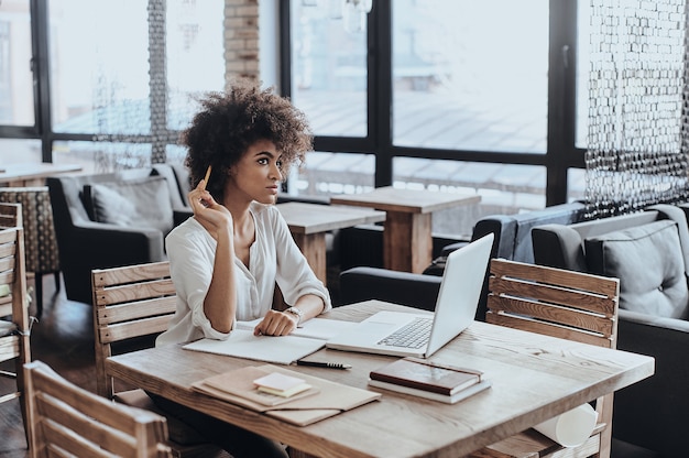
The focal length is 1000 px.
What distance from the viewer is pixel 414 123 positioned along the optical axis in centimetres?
627

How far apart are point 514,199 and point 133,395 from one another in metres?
3.55

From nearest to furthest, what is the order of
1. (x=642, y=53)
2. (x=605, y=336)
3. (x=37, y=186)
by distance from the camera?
(x=605, y=336)
(x=642, y=53)
(x=37, y=186)

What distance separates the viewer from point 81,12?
7.92 meters

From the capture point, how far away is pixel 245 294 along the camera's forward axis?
2.66 m

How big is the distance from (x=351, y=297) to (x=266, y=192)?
61.0 inches

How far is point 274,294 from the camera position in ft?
9.62

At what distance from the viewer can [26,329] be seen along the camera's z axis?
3.50m

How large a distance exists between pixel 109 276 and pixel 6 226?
128 cm

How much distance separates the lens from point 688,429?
3.27 metres

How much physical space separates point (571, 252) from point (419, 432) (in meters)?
2.03

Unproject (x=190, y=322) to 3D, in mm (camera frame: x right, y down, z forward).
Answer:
(-389, 236, 2521)

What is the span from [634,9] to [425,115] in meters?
1.95

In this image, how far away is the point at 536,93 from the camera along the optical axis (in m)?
5.65

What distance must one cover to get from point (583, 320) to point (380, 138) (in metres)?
3.83

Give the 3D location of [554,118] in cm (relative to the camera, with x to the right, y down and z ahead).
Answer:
(116, -61, 552)

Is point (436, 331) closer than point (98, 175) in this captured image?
Yes

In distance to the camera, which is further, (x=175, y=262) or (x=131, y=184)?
(x=131, y=184)

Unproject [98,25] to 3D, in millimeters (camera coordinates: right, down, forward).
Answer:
(-1782, -1471, 7211)

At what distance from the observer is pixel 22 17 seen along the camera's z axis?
26.7 ft

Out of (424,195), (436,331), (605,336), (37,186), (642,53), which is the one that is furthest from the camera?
(37,186)

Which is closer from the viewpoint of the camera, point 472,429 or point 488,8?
point 472,429

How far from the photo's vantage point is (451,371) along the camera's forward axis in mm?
2064
